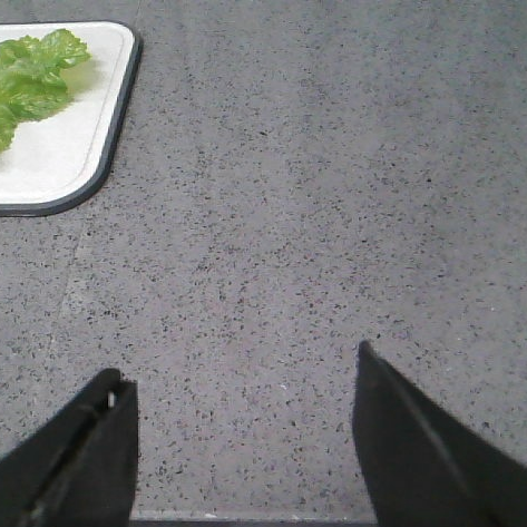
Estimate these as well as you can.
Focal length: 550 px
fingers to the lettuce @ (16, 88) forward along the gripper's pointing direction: 0.359 m
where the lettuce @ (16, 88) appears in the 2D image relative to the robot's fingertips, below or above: above
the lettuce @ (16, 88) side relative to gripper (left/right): left
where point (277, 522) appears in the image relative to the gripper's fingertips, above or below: below
